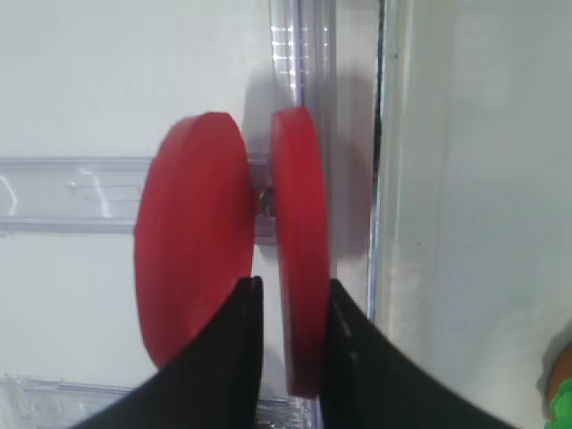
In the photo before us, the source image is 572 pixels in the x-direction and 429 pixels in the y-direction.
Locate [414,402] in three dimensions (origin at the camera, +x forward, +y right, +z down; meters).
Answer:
(0.064, 0.018, 0.030)

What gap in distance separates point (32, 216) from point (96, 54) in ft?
0.27

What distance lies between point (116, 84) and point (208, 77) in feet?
0.12

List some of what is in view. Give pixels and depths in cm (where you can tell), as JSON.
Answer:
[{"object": "tomato slice", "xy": [299, 197], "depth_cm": 9.2}, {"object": "clear holder", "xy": [72, 191]}]

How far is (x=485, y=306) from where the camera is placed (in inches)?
7.14

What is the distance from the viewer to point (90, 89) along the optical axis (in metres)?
0.17

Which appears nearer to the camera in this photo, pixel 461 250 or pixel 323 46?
pixel 323 46

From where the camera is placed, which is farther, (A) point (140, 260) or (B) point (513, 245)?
(B) point (513, 245)

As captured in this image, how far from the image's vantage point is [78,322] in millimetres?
220

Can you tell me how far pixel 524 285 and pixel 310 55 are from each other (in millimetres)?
122

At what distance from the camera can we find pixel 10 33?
16.7 centimetres

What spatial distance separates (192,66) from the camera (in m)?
0.16

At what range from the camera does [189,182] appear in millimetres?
108

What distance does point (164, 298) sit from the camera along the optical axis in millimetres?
99

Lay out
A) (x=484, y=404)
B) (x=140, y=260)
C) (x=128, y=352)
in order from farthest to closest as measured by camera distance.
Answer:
(x=128, y=352)
(x=484, y=404)
(x=140, y=260)

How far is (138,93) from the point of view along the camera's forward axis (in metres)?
0.17

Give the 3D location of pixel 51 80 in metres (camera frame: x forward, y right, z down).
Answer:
(0.172, -0.092, -0.044)

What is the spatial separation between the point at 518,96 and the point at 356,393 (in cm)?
12.3
